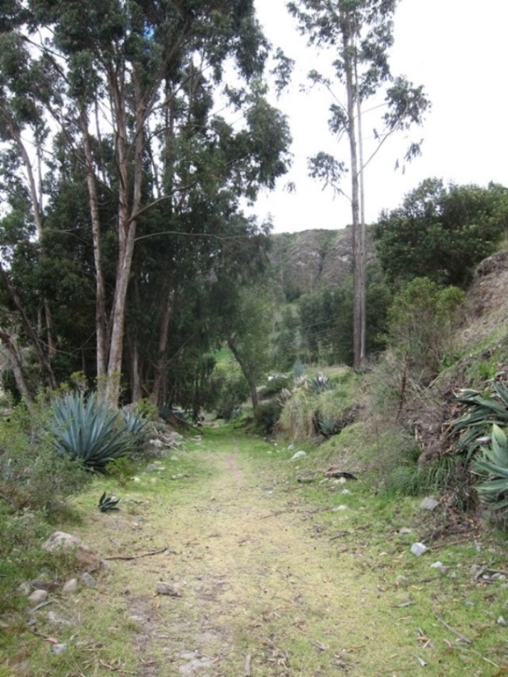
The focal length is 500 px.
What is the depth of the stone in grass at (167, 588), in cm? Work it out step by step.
Opposite edges: (154, 590), (180, 593)
Real size: about 21.1 cm
Size in pixels = sqrt((180 - 154)^2 + (593 - 590)^2) = 26 px
Depth = focal length * real size / size in pixels = 500 * 21.1 / 26 = 405.8 cm
